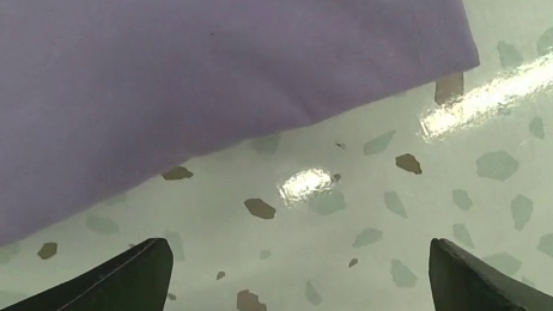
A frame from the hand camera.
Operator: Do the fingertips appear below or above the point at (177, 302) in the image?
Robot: Above.
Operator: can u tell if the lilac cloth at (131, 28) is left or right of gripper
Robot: left
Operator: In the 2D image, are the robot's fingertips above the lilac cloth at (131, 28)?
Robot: No.
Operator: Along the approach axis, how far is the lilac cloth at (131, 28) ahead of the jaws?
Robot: Approximately 74 mm.
